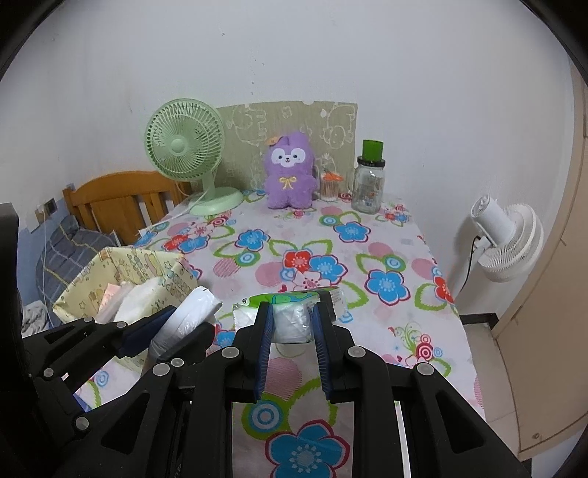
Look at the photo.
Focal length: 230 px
Query: hey which is further back, the point at (203,294) or the point at (180,212)
Format: JSON
Result: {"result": "point at (180,212)"}
Query: hey which is further back, the point at (143,221) or the point at (198,205)
Format: JSON
Result: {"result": "point at (143,221)"}
Query: hey which is further back, the point at (331,118) or the point at (100,278)
Format: JSON
Result: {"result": "point at (331,118)"}
